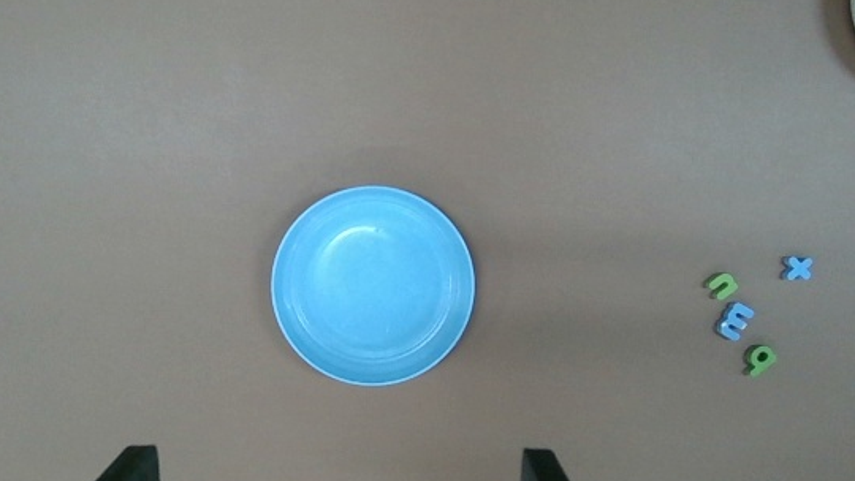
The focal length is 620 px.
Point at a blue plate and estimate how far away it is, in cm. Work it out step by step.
Location: (371, 272)
Opposite edges: (273, 286), (474, 286)
Span in the image = 474 - 273 = 201 px
True span ~ 19.9 cm
Depth = focal length * true span / span in the image = 620 * 19.9 / 201 = 61.4 cm
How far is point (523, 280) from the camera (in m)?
0.632
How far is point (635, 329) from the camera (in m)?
0.640
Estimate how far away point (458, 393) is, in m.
0.646
